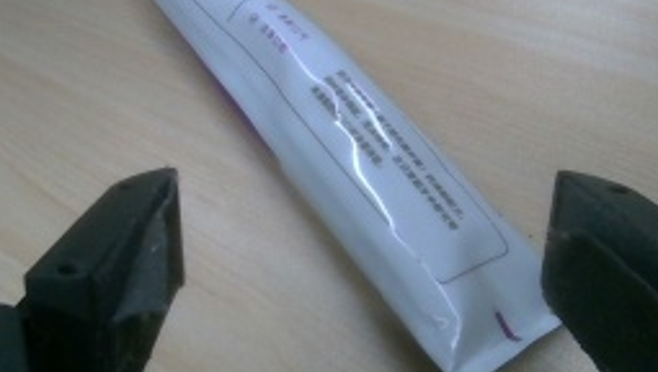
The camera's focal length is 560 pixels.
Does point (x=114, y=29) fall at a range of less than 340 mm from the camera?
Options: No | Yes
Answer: Yes
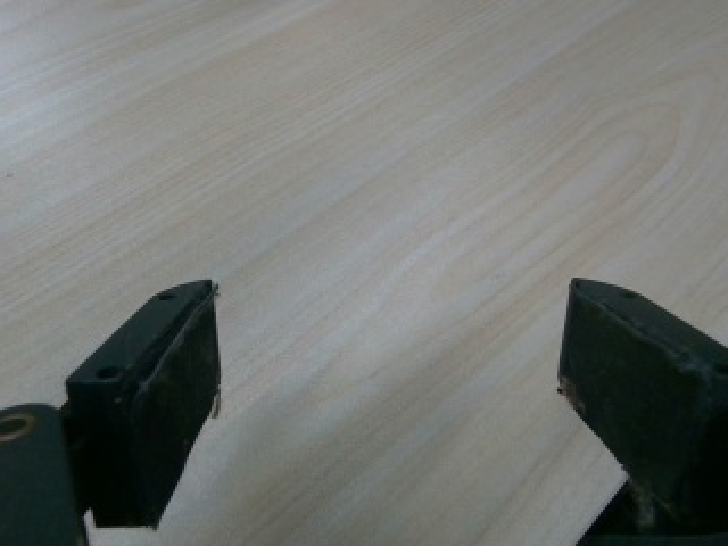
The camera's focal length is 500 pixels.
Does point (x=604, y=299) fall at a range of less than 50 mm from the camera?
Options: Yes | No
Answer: No
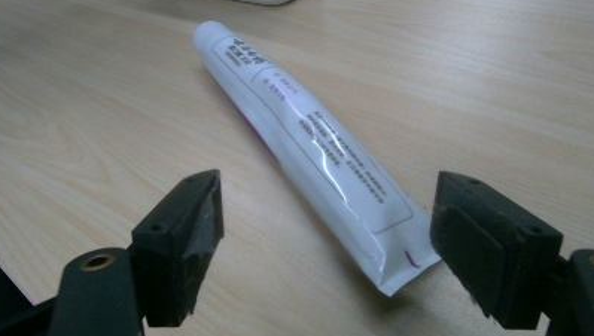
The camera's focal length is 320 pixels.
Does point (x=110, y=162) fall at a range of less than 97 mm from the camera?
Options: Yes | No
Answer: No
